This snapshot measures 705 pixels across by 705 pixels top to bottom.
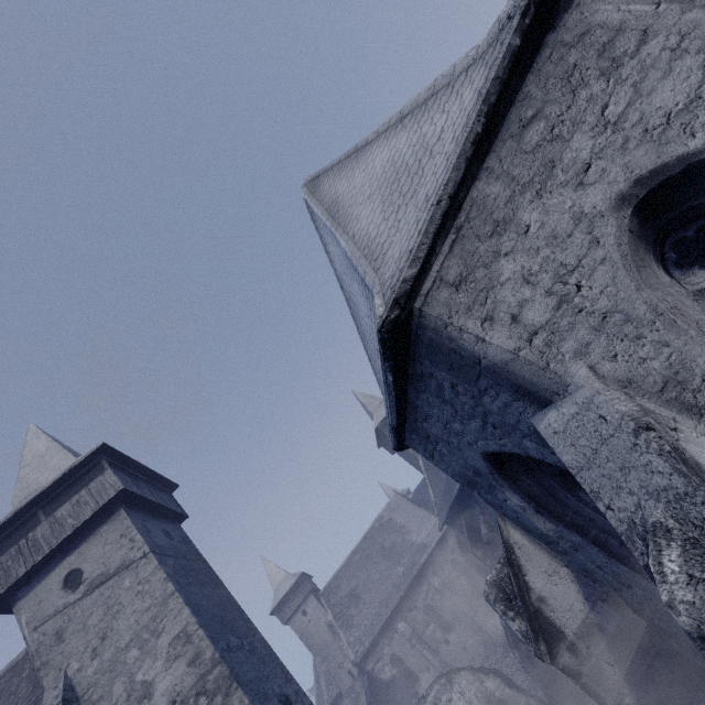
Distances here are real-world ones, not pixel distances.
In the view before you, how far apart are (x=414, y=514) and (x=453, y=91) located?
37.4m

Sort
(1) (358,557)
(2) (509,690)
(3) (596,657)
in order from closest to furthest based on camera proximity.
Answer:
(3) (596,657) → (2) (509,690) → (1) (358,557)

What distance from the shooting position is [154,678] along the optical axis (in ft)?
25.1

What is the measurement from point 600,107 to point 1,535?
14651 millimetres

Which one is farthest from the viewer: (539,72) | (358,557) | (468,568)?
(358,557)

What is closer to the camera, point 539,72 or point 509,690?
point 539,72

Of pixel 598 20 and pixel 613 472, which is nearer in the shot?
pixel 613 472

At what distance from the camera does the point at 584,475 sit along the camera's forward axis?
2.42 metres

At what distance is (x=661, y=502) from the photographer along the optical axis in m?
1.92

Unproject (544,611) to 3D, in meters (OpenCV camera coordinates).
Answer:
(2.25, 3.03, 4.12)

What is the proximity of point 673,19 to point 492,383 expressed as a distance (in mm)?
2694

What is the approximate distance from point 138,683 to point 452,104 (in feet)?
38.9

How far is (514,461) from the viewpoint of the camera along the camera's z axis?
401 cm

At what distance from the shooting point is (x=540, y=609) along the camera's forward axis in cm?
414

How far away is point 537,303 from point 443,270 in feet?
2.53

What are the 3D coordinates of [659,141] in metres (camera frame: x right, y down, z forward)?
(1.97, -1.35, 2.26)

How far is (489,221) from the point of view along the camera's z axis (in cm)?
278

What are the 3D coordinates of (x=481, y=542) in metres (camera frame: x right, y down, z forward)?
(7.57, 11.12, 20.62)

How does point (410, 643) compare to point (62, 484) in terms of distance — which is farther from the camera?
point (410, 643)

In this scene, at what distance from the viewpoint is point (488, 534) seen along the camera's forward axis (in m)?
17.1

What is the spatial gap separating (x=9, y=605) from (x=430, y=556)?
29936 millimetres

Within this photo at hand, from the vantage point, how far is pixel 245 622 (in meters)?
10.2

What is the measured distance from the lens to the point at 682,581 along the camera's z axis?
5.23 ft
